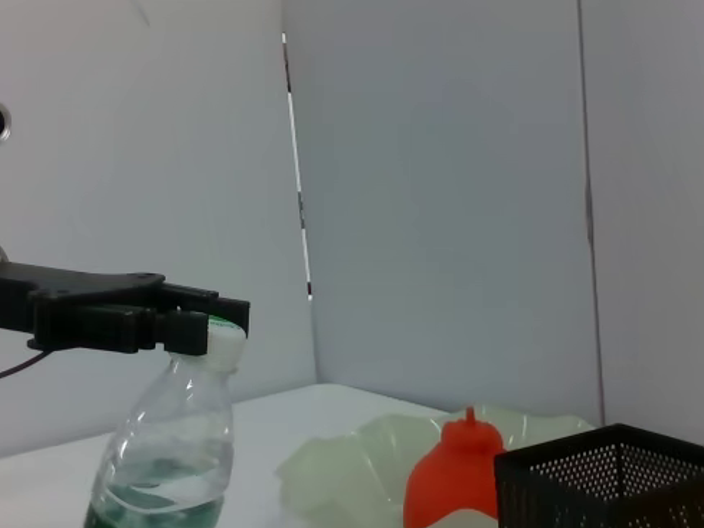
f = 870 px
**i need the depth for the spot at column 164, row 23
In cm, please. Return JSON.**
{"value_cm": 92.5}

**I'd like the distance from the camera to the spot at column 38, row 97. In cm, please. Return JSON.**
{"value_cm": 86.0}

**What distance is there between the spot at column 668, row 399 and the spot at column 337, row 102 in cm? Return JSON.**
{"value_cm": 46.8}

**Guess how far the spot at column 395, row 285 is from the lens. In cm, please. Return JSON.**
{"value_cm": 90.9}

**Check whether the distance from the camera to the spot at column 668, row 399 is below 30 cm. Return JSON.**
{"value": false}

